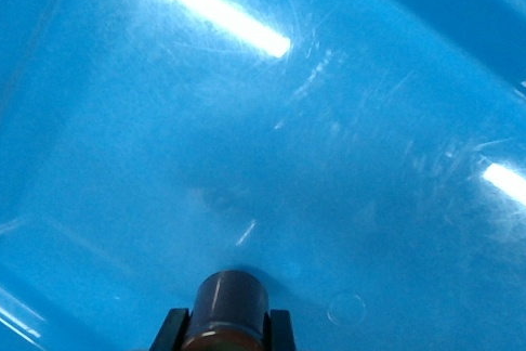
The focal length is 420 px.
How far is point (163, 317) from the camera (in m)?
0.195
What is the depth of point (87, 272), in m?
0.194
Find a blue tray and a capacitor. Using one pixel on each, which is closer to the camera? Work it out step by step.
Blue tray: pixel (35, 121), depth ≈ 17.9 cm
Capacitor: pixel (226, 336), depth ≈ 12.7 cm
Compare the depths: 12.7 < 17.9
Closer to the camera: capacitor
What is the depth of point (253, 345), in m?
0.127
